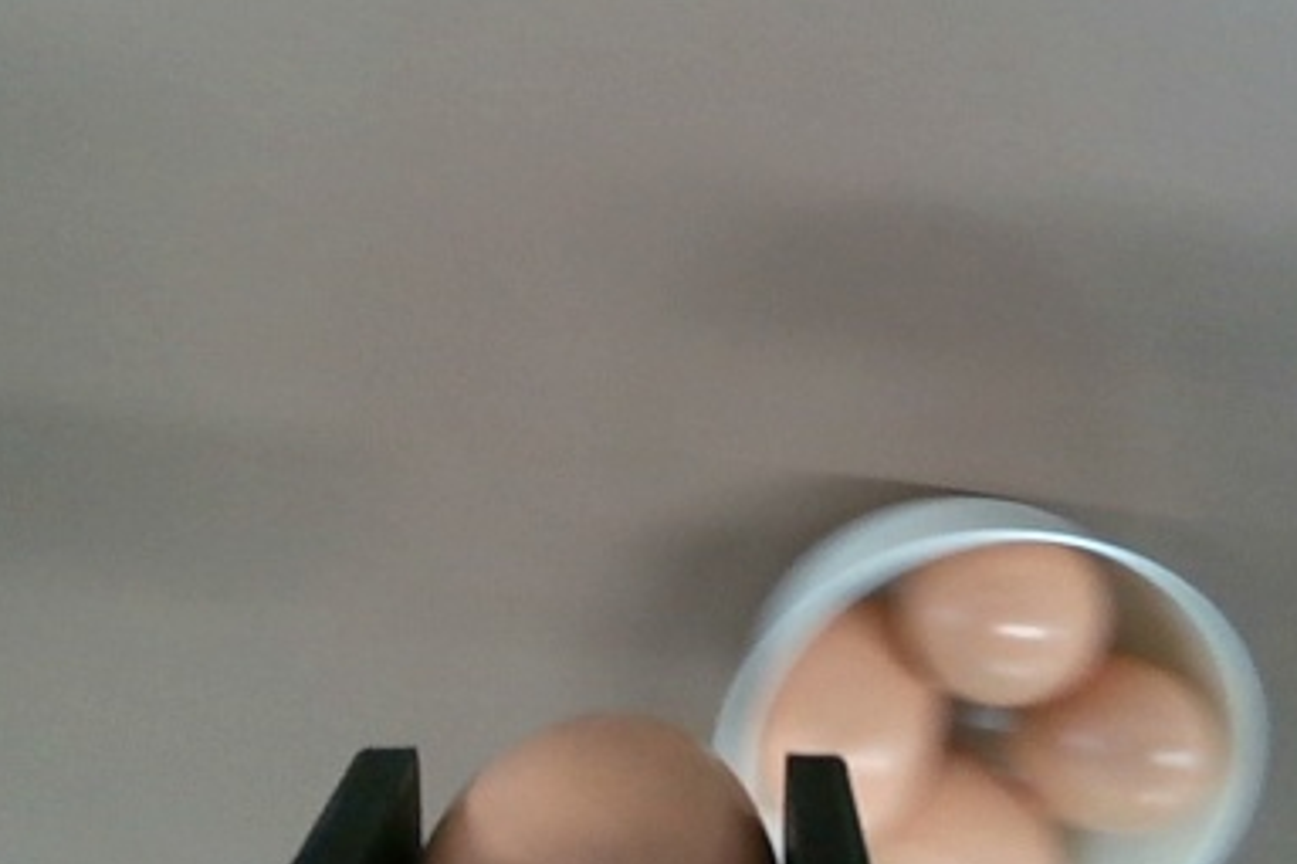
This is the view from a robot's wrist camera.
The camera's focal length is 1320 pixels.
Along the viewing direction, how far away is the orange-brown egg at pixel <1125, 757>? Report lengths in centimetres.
Approximately 28.7 cm.
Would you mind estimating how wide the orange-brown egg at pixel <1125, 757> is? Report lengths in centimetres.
Looks like 4.3 cm.
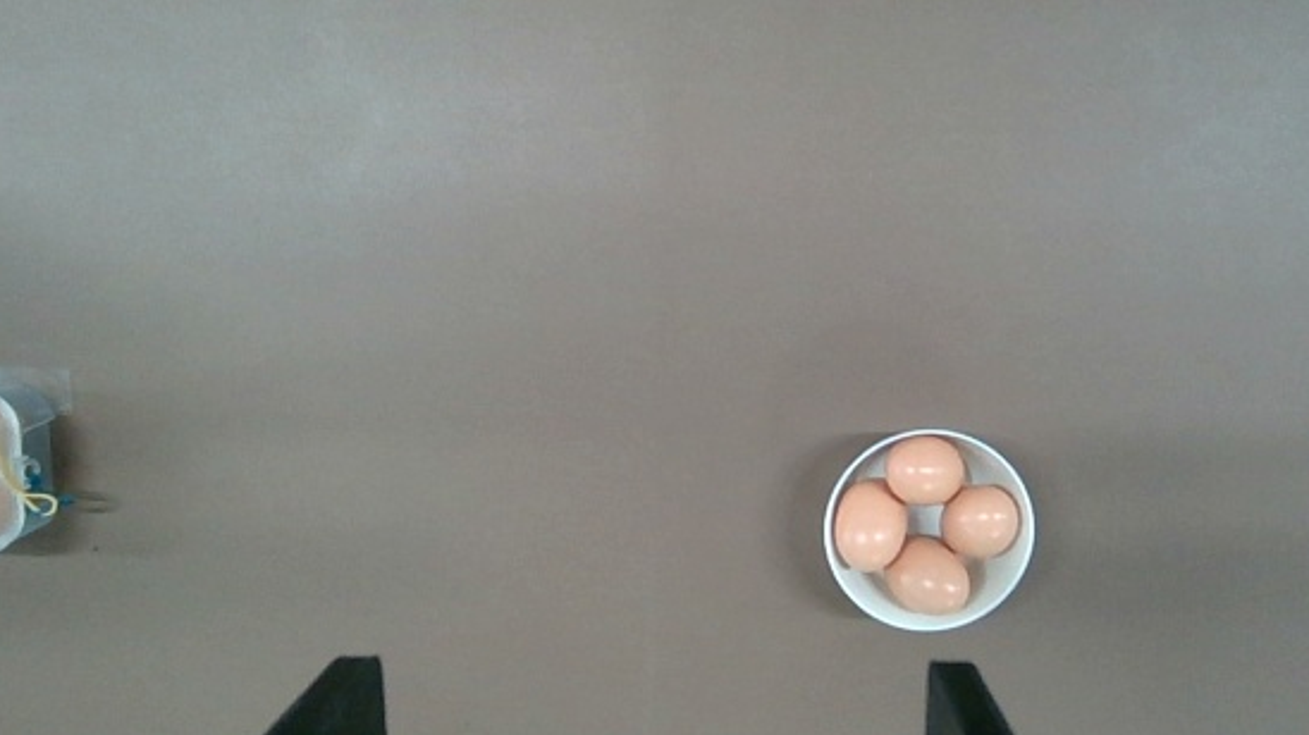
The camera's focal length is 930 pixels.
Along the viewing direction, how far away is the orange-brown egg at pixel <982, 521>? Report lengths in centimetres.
Approximately 51.8 cm.
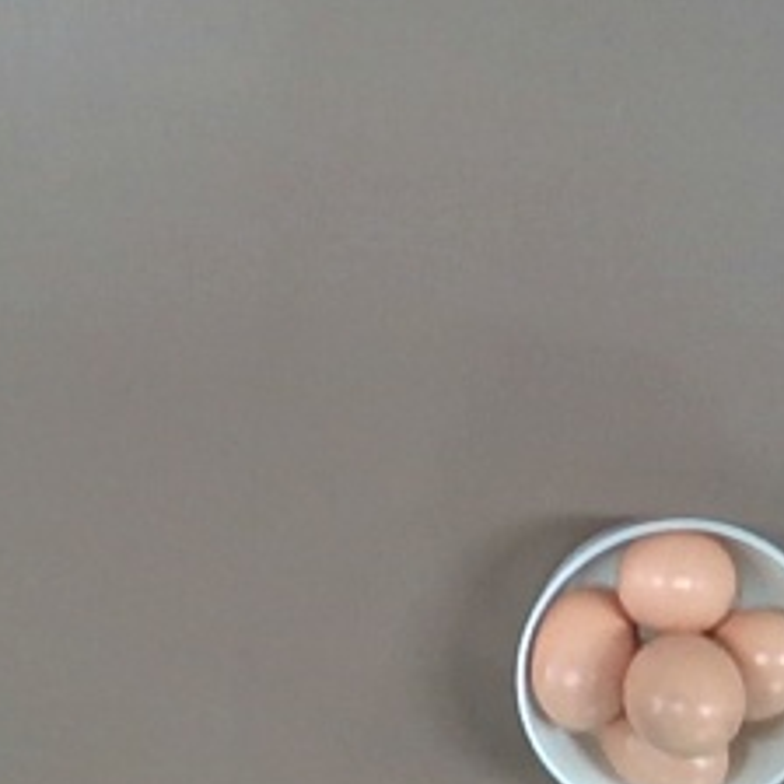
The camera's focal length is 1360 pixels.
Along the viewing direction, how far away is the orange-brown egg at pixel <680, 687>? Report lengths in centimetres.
Approximately 47.9 cm.
